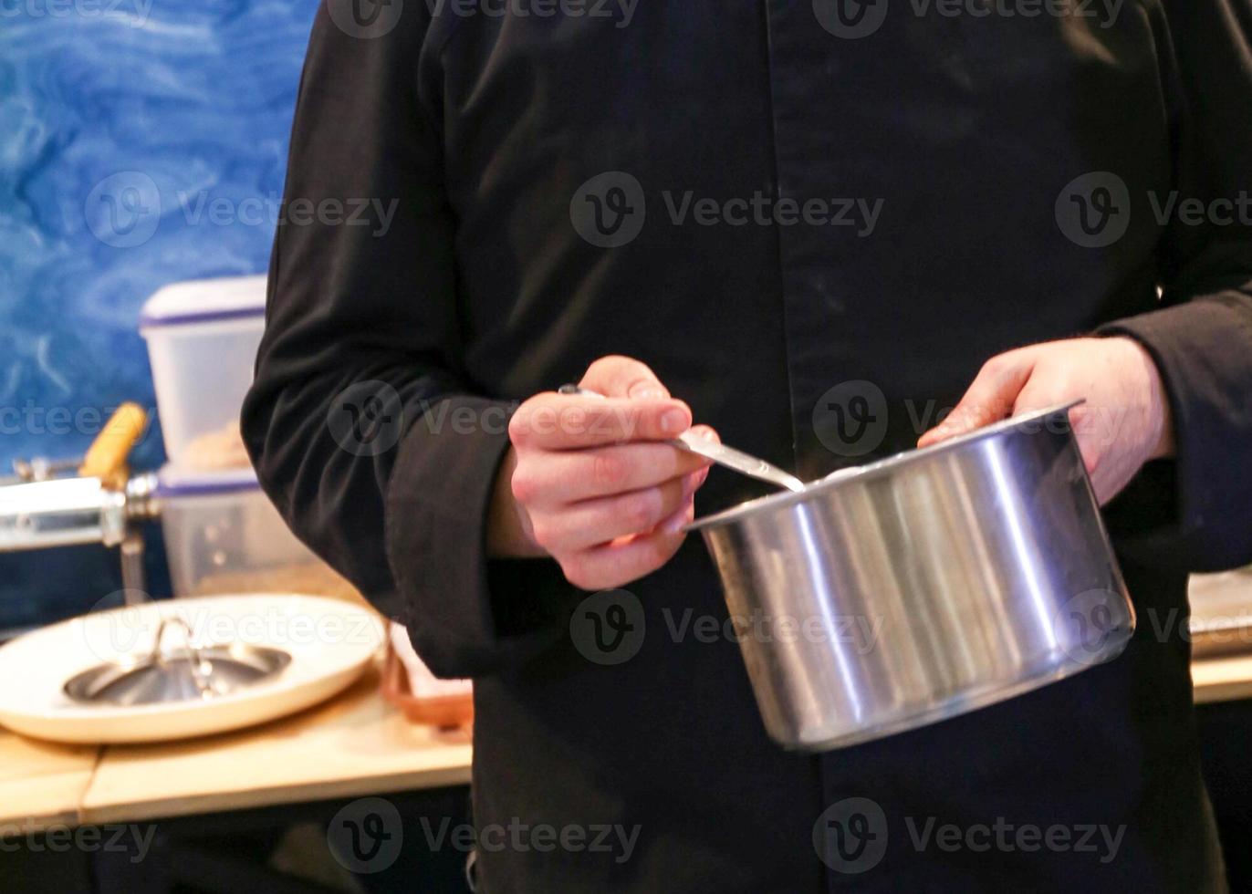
the stainless steel saucepan @ [921, 585] depth estimate (centimeters) = 76.1
the point at [975, 171]-the metal spoon @ [717, 452] closer to camera = metal spoon @ [717, 452]
the point at [658, 149] depth value (centimeters) = 90.6
range to the point at [1048, 320] (centimeters) = 91.5
